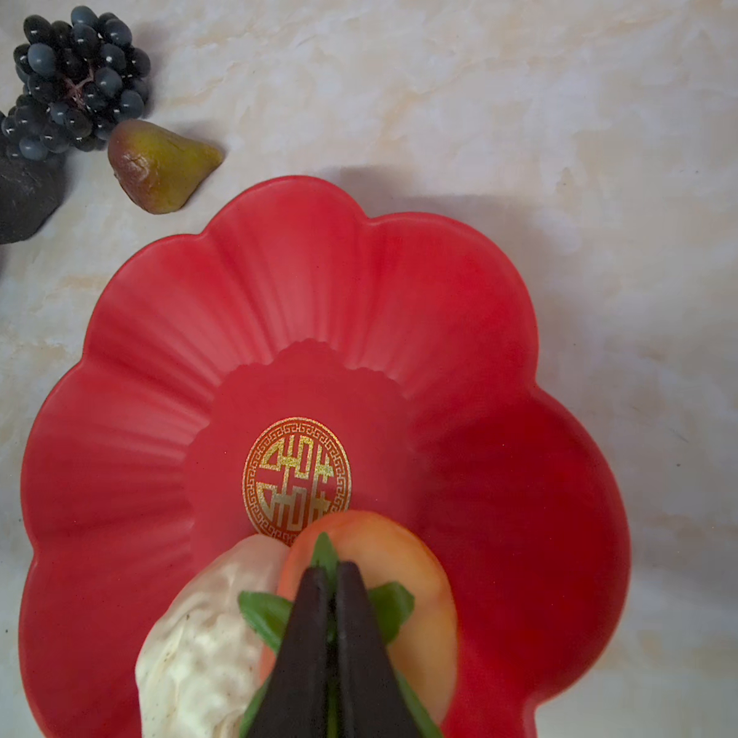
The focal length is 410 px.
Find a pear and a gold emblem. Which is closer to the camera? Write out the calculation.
Pear: at (160, 162), depth ≈ 25.1 cm
Gold emblem: at (296, 488), depth ≈ 20.9 cm
Comparison: 20.9 < 25.1
Closer: gold emblem
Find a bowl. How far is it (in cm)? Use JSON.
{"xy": [304, 372], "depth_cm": 22.2}
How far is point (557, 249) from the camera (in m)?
0.193
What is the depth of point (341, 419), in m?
0.209
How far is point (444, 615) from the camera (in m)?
0.103
